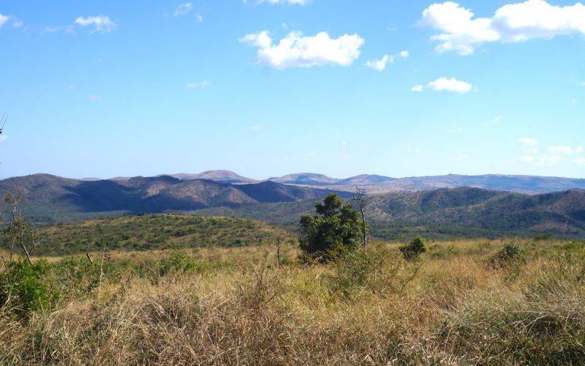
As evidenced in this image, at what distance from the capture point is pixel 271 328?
4.40m

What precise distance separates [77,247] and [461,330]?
42.9m

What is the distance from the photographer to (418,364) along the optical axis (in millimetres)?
3408

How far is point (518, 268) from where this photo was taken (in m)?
8.03

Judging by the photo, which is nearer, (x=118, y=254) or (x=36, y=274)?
(x=36, y=274)

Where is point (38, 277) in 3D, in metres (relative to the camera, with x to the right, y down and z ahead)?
(-5.77, 2.13, 7.98)

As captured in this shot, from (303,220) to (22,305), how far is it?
17219 mm

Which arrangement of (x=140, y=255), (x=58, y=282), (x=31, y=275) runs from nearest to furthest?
(x=31, y=275) < (x=58, y=282) < (x=140, y=255)

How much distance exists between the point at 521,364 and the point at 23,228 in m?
25.5

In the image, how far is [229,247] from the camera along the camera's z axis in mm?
35531

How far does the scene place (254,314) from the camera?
15.4 ft

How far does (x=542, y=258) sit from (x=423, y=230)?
197 feet

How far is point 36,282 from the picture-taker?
538 centimetres

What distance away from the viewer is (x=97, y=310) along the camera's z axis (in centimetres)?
491

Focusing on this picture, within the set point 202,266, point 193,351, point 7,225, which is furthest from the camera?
point 7,225

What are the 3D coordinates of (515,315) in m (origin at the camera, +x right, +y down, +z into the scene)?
(2.89, 1.71, 4.56)

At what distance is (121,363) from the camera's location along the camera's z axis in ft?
12.1

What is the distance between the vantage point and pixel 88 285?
24.9 ft

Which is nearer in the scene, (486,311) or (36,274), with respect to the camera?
(486,311)

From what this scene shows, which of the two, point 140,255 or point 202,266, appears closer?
point 202,266

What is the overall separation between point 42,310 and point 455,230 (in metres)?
70.5

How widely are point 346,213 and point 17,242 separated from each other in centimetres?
3693

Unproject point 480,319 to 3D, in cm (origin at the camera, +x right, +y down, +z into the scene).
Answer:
(242, 176, 452)
